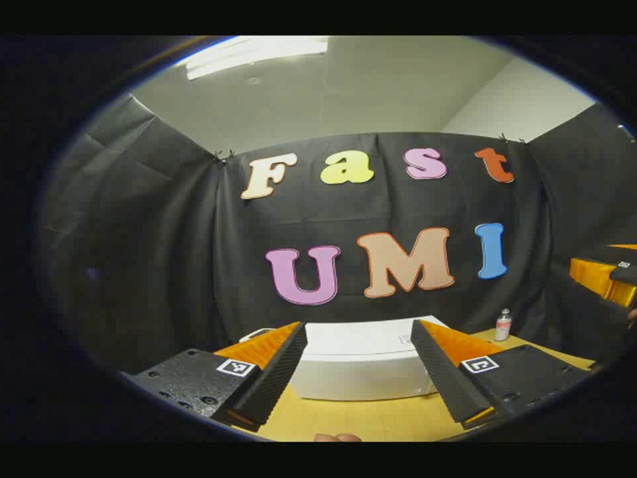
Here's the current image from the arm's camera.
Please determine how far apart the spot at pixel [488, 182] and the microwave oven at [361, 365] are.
That's roughly 97.5 cm.

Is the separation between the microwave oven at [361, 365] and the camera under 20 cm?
no

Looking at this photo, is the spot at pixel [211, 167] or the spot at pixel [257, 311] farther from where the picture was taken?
That would be the spot at pixel [211, 167].

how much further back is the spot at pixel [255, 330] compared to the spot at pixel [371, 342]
That's about 41.0 cm.

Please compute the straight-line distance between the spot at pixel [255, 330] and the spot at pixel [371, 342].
Somewhere around 61.3 cm.

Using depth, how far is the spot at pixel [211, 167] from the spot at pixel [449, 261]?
Roughly 127.6 cm.

